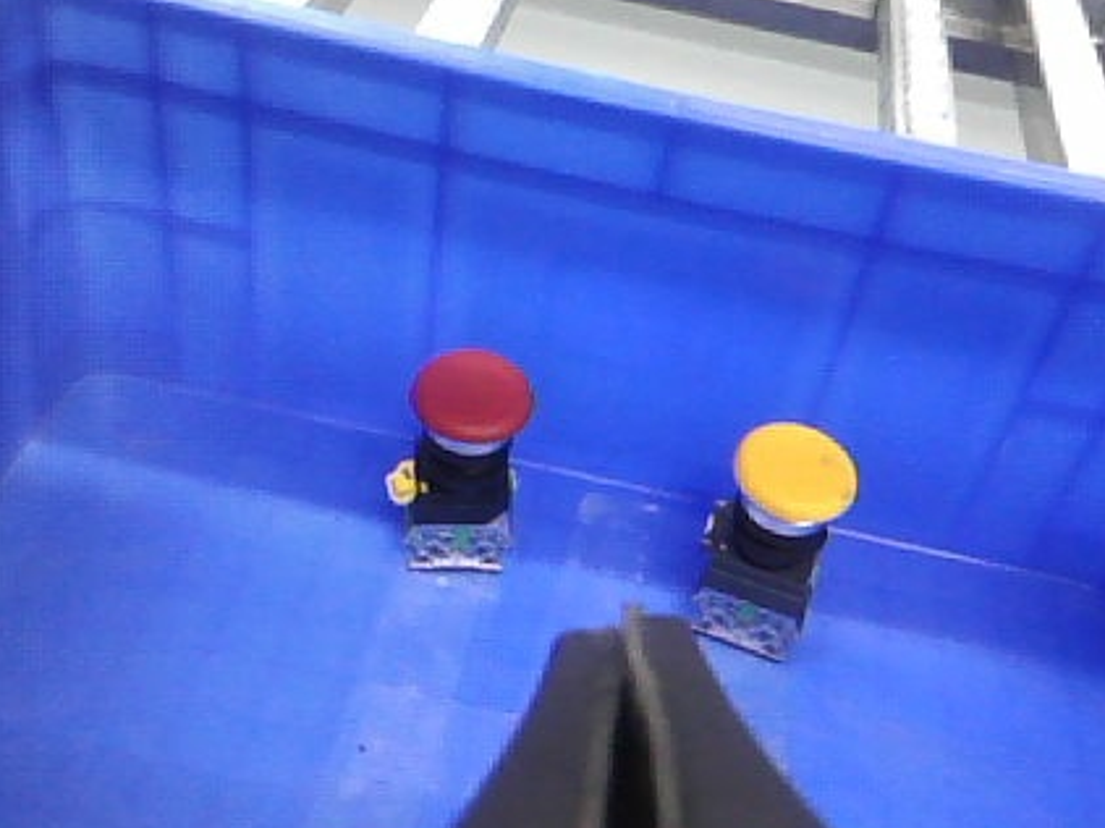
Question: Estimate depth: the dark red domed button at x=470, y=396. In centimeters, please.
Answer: 40.1 cm

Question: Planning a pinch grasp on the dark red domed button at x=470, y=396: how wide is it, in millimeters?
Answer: 37 mm

